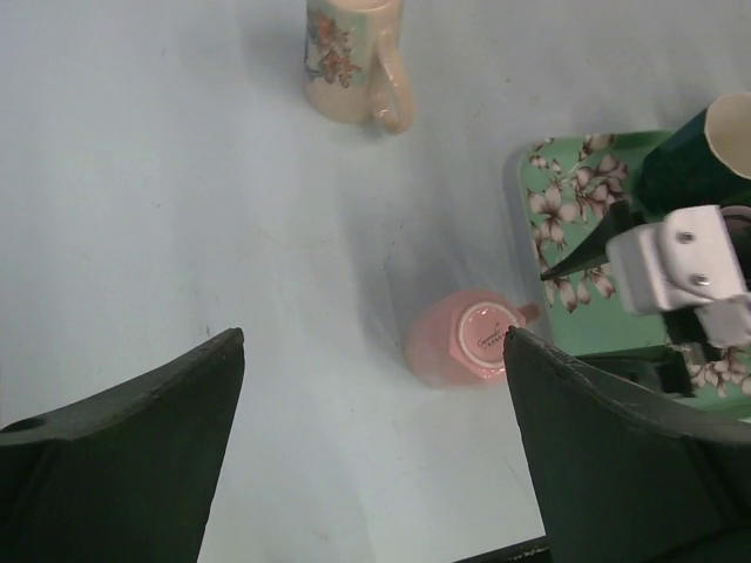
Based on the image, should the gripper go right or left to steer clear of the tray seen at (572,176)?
Left.
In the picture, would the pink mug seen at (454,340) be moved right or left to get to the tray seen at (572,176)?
Right.
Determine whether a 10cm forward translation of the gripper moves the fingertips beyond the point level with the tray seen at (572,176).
No.
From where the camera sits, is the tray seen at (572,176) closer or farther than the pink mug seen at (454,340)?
Farther.
